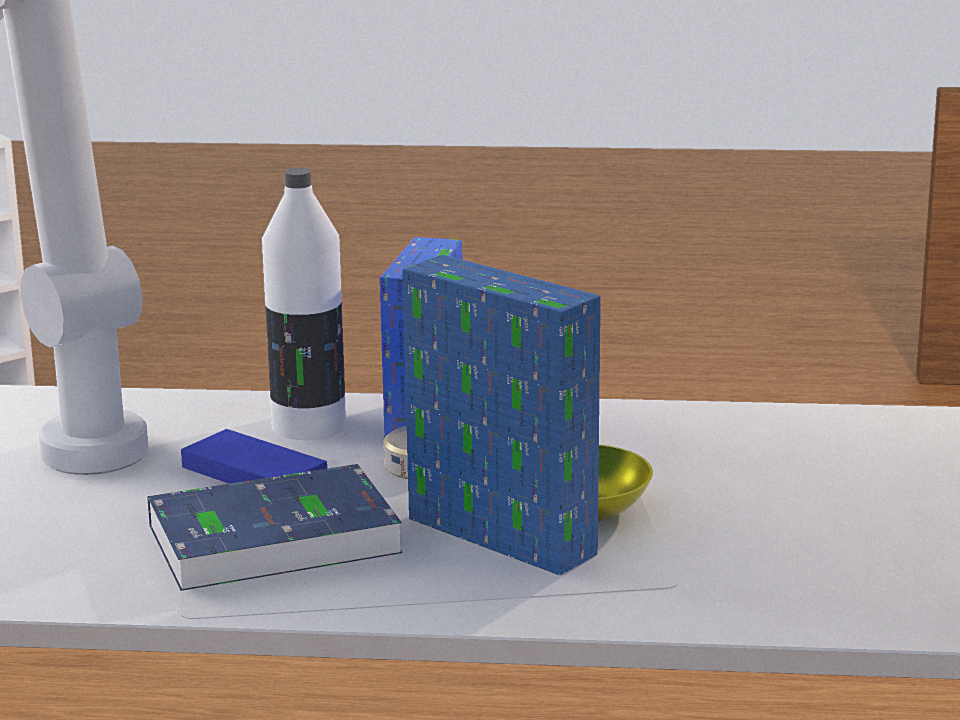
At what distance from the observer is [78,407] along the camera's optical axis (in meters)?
2.224

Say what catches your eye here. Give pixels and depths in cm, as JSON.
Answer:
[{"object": "box", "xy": [503, 410], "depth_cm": 197.1}]

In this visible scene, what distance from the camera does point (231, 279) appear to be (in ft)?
17.668

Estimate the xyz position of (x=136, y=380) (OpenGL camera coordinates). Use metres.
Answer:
(-0.811, -0.048, -4.697)

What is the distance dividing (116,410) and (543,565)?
21.92 inches

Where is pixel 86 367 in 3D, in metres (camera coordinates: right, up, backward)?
(-0.436, -0.008, -2.207)

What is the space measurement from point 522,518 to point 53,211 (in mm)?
617

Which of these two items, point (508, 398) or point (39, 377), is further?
point (39, 377)

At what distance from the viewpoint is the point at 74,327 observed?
85.36 inches

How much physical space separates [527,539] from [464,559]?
0.231 feet

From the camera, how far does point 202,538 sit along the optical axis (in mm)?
1994

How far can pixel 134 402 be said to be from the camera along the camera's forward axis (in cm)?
242.9

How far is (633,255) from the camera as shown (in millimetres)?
5542

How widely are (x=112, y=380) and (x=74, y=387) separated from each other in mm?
43

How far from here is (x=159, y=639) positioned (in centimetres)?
190.3

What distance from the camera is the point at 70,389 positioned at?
7.283 ft

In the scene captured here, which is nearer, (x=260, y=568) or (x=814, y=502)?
(x=260, y=568)

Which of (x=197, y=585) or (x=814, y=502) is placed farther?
(x=814, y=502)
